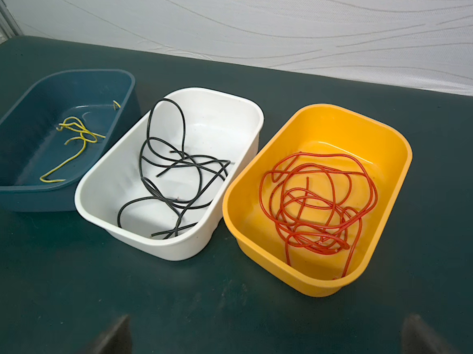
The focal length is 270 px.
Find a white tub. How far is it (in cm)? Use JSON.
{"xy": [225, 119], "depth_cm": 44.6}
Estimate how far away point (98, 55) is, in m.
0.629
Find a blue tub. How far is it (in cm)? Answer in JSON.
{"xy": [23, 147], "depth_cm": 40.7}
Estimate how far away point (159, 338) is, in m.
0.275
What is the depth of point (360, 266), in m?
0.254
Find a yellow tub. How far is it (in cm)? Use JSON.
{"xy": [324, 129], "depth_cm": 42.4}
